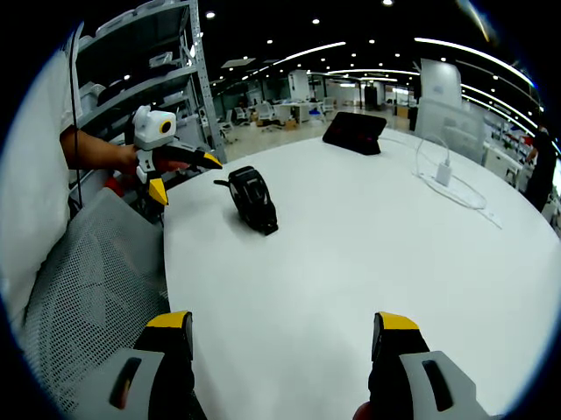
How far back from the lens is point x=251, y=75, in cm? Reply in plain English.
From the viewpoint of this photo, point x=251, y=75 is 446.5cm away.
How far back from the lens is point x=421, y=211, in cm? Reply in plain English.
From the viewpoint of this photo, point x=421, y=211 is 26.9cm away.
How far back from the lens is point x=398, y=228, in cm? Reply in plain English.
From the viewpoint of this photo, point x=398, y=228 is 24.6cm away.
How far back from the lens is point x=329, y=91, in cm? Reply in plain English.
From the viewpoint of this photo, point x=329, y=91 is 465.2cm away.
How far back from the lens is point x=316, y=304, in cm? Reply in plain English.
From the viewpoint of this photo, point x=316, y=304 is 18.0cm away.
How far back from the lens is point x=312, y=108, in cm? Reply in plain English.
From the viewpoint of this photo, point x=312, y=108 is 437.2cm away.
